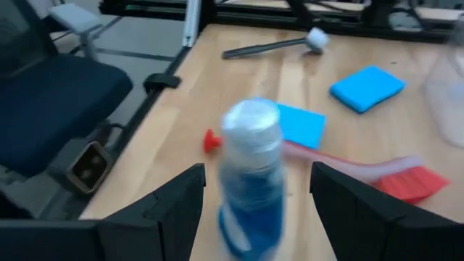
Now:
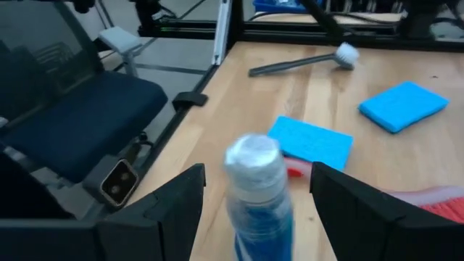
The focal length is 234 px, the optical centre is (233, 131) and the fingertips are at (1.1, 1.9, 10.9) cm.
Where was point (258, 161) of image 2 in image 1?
[260, 123]
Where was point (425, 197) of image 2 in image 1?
[390, 168]
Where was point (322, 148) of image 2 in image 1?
[298, 128]
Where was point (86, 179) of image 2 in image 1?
[50, 166]
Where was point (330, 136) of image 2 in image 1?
[305, 116]
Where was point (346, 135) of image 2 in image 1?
[319, 115]
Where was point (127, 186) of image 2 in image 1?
[98, 171]
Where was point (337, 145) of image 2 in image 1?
[312, 124]
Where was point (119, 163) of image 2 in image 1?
[89, 146]
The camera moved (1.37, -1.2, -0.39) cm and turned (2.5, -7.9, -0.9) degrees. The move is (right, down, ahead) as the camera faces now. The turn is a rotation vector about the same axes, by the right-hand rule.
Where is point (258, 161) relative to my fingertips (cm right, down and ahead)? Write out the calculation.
Same point in image 1: (260, 123)
Lens distortion: small
Without the rotation = (260, 123) rotated by (-2.5, 7.9, 0.9) degrees = (293, 134)
Parallax in x = 293 - 258 = 35 px
Pixels from centre = 293 - 233 = 60 px
Depth = (focal length · move right - pixels from centre · move ahead) / parallax = (234 · 1.37 - 60 · (-0.39)) / 35 = (320.58 - (-23.4)) / 35 = 343.98 / 35 = 9.8 cm
Right of the camera = (x - centre x) · depth / focal length = (258 - 233) · 9.8 / 234 = 1.0 cm
Down from the camera = (y - centre y) · depth / focal length = (161 - 131) · 9.8 / 234 = 1.3 cm
Offset = (right, down, depth) - fingertips = (1.0, 1.3, 9.8) - (1.1, 1.9, 10.9) = (-0.1, -0.6, -1.1) cm
Between the fingers? yes
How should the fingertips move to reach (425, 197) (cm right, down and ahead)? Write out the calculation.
Same point in image 1: (390, 168)
Lens distortion: small
Without the rotation = (390, 168) rotated by (-2.5, 7.9, 0.9) degrees = (443, 186)
Parallax in x = 443 - 425 = 18 px
Pixels from centre = 443 - 233 = 210 px
Depth = (focal length · move right - pixels from centre · move ahead) / parallax = (234 · 1.37 - 210 · (-0.39)) / 18 = (320.58 - (-81.9)) / 18 = 402.48 / 18 = 22.4 cm
Right of the camera ≈ 18.7 cm
Down from the camera ≈ 6.4 cm
Offset = (right, down, depth) - fingertips = (18.7, 6.4, 22.4) - (1.1, 1.9, 10.9) = (17.6, 4.5, 11.5) cm
Between the fingers? no
